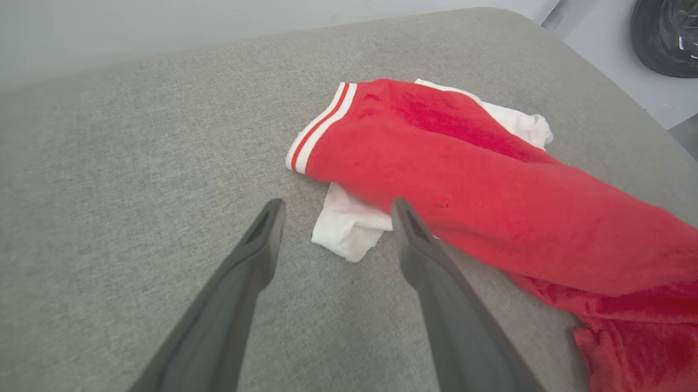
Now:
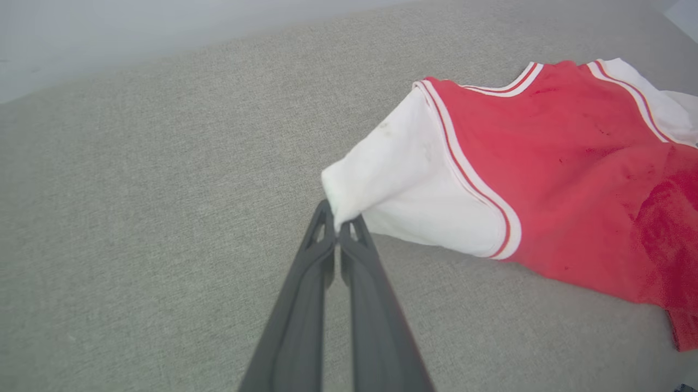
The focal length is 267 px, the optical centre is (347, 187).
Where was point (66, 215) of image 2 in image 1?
out of view
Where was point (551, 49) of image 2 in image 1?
[438, 79]
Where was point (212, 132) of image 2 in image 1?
out of view
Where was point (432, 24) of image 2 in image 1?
[298, 56]
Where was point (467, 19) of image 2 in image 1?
[342, 49]
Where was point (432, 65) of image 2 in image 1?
[286, 107]
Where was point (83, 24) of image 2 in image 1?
out of view
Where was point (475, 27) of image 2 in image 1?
[351, 58]
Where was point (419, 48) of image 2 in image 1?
[273, 86]
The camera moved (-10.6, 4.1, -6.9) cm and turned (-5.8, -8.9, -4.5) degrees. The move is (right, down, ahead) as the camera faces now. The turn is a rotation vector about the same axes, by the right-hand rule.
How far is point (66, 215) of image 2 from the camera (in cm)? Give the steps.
In image 1: out of view, so can't triangulate
Estimated depth ≈ 21.0 cm
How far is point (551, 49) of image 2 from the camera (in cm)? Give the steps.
In image 1: (438, 79)
Lens distortion: too large to triangulate
Estimated depth ≈ 32.5 cm
